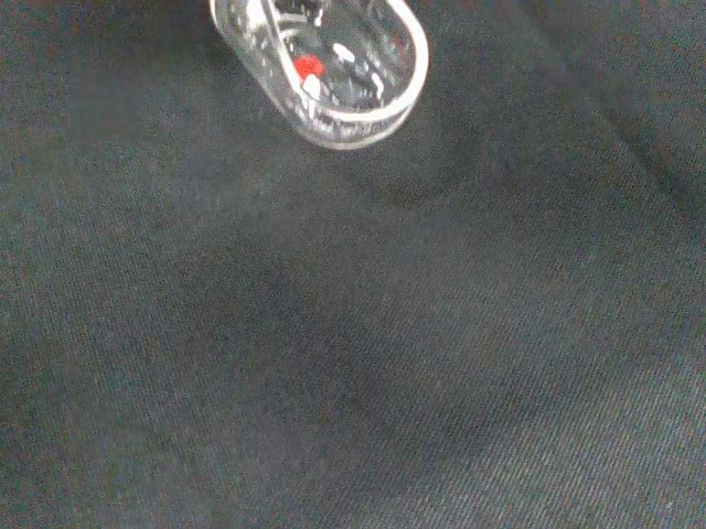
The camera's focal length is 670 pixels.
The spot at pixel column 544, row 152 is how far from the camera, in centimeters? Depth: 16.6 cm.
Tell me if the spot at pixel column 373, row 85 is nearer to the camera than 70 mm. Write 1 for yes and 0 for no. 0
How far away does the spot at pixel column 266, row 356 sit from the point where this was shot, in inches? It's 5.3 in away.
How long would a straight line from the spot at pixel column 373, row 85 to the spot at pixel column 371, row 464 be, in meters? About 0.090 m.
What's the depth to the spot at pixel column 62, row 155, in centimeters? About 15.3 cm.
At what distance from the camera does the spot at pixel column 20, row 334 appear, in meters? Looks like 0.133 m.
